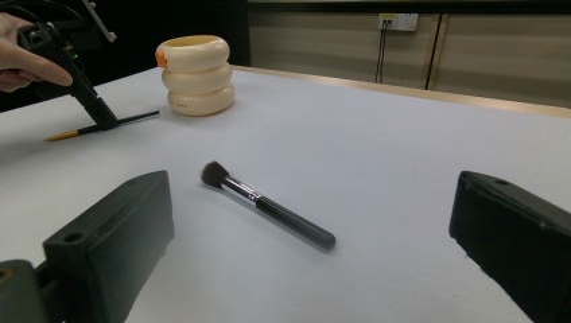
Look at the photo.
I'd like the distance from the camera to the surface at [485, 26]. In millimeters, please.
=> 1230 millimeters
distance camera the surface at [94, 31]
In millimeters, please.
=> 357 millimeters
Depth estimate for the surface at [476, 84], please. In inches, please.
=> 53.3 inches
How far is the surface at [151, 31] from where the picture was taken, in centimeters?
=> 100.4 centimeters
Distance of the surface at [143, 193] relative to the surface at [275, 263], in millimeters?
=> 150 millimeters
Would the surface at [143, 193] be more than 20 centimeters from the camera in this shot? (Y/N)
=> N
